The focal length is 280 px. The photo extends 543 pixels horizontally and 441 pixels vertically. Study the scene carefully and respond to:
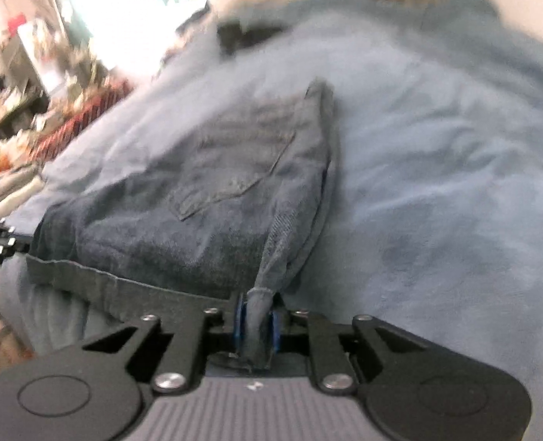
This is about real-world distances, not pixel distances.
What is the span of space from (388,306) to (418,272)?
0.027 metres

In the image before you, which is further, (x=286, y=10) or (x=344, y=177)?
(x=286, y=10)

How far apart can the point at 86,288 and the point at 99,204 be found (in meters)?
0.079

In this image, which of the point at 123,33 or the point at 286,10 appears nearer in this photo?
the point at 286,10

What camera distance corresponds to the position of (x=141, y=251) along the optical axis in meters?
0.174

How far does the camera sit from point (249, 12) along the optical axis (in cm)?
134.3

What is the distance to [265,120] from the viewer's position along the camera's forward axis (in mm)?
279

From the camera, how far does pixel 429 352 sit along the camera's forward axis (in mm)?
63

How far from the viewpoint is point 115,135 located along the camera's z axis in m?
0.567

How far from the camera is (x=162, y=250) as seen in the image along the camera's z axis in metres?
0.171

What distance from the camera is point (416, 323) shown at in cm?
12.8

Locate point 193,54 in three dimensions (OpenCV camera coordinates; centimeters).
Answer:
(-33.6, -74.7, 108.3)

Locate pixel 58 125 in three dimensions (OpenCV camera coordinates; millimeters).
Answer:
(-1241, -575, 1262)

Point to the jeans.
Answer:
(227, 191)

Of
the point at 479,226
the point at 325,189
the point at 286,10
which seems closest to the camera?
the point at 479,226

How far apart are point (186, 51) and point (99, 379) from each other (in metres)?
1.507

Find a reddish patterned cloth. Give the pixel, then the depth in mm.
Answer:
(89,112), 1360 mm

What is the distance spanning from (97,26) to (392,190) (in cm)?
331.0

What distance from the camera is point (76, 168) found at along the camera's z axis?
1.573 ft
